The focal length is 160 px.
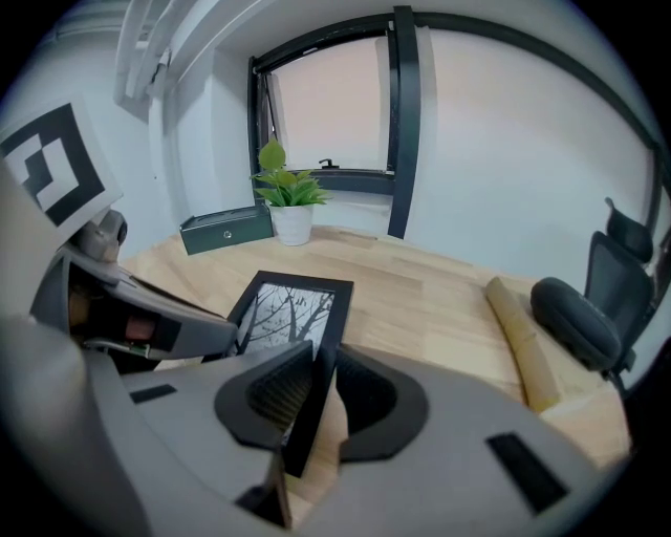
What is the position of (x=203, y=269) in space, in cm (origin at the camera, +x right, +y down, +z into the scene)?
(-26.3, 0.1, 27.8)

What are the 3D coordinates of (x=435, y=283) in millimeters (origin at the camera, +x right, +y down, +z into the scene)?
(183, 26, 248)

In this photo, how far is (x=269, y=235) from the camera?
0.415 meters

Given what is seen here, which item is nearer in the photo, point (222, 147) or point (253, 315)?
point (253, 315)

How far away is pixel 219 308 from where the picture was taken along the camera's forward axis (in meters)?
0.193

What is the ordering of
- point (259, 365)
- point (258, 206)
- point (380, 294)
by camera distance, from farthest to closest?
point (258, 206) → point (380, 294) → point (259, 365)

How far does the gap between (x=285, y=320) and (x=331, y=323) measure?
0.041m

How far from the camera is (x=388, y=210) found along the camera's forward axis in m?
0.681

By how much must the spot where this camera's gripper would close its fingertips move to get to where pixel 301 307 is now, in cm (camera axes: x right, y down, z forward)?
(-1.9, -1.8, 3.1)

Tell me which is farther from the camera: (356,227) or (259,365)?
(356,227)

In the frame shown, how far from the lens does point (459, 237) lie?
22.95 inches

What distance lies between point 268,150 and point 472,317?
1.405 ft

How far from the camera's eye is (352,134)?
0.668m

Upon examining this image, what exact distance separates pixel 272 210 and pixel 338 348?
0.323 metres

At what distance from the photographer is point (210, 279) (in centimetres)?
24.9

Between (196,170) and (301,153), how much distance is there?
2.288 ft

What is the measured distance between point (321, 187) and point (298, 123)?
1.611 ft

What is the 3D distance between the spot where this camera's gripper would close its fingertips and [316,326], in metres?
0.021

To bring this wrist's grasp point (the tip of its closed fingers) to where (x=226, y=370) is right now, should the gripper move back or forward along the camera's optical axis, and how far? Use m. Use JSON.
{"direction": "back", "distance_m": 0.047}

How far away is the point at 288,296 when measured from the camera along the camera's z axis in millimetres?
145

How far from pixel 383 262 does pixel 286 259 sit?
194 millimetres

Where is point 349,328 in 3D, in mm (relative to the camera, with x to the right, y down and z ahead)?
(22, 70, 176)

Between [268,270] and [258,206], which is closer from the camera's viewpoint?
[268,270]

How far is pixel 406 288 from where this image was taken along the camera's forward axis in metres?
0.237

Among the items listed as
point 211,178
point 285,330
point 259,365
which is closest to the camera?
point 259,365

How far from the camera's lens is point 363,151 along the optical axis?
27.30 inches

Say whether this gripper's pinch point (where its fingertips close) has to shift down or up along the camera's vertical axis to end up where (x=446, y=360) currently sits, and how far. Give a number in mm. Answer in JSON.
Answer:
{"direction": "down", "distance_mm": 44}
